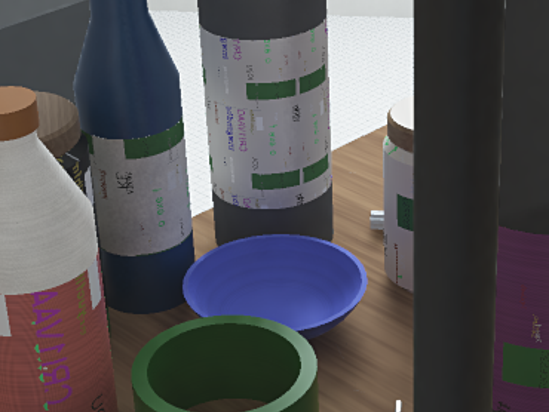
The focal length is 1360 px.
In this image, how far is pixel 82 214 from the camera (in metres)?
0.616

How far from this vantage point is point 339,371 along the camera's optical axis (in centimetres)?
74.5

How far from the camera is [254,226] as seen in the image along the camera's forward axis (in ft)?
2.728

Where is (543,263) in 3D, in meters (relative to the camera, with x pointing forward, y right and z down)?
(0.566, 0.110, 0.023)

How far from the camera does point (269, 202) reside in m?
0.822

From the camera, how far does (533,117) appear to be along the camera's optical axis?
0.536 metres

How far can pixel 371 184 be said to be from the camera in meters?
0.930

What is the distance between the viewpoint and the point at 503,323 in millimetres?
588

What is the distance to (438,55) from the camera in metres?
0.216

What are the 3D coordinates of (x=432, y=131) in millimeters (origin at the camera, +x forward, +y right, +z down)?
(223, 26, -12)

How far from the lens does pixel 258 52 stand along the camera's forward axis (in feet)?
2.541
